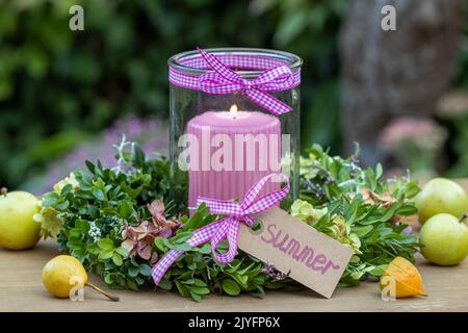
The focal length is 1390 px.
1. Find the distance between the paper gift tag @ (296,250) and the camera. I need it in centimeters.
101.1cm.
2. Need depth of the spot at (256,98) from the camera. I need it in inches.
40.9in.
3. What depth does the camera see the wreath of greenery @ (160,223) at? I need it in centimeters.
102.0cm.
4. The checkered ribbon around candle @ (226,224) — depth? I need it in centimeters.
101.0cm.
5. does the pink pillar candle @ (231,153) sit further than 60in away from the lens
No.
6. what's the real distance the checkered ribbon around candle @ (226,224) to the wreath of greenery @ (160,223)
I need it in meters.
0.049m.
